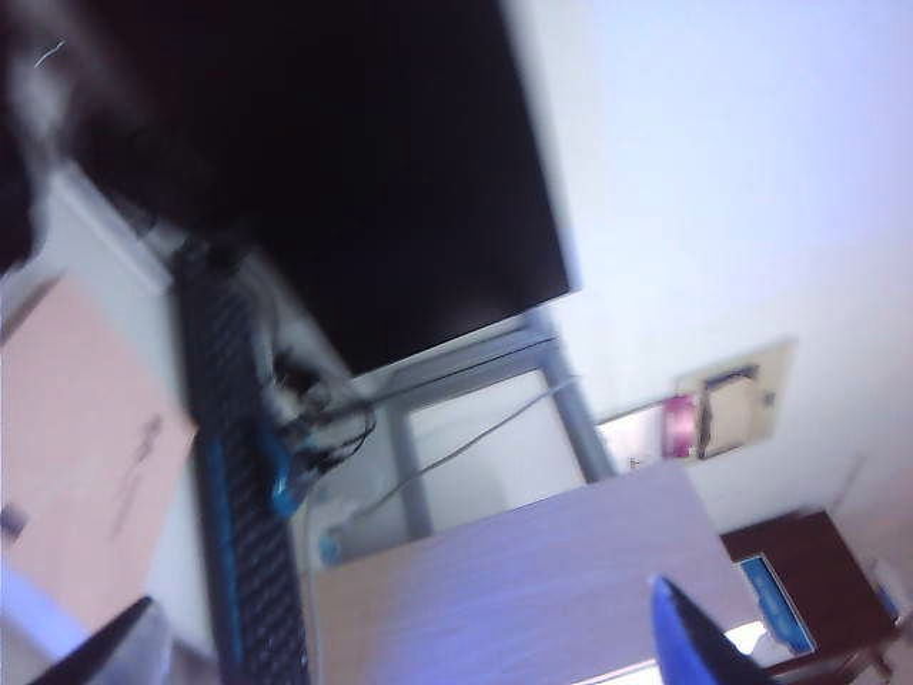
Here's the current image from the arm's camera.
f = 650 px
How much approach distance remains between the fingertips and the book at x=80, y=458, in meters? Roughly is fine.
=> About 0.24 m.
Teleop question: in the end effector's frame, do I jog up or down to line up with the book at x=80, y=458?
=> Down.
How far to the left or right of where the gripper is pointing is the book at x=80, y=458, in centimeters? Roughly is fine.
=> 22 cm to the left.
